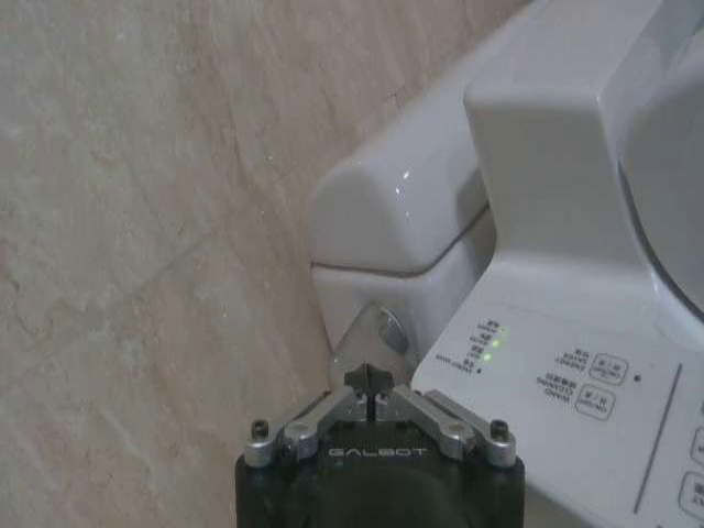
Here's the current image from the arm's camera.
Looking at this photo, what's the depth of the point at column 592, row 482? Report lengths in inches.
5.2in
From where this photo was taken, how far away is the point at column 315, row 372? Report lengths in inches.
17.4in
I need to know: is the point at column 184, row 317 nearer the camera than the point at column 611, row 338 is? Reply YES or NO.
NO
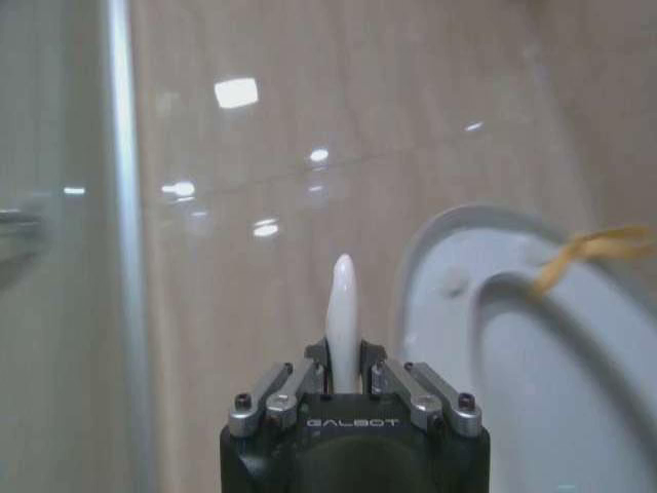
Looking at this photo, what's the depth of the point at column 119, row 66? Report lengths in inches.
33.4in
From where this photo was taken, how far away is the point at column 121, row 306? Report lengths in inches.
29.1in
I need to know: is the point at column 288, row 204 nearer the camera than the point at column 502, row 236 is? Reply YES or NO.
NO
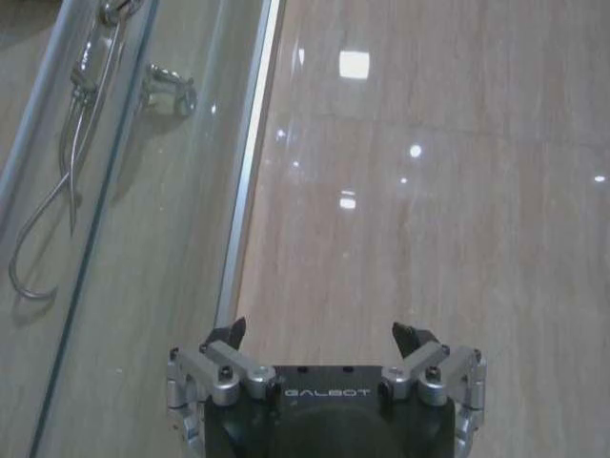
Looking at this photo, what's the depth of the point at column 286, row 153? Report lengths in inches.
33.2in
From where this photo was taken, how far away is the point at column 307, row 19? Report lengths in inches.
36.7in
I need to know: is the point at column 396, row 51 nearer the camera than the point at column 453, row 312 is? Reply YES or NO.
NO
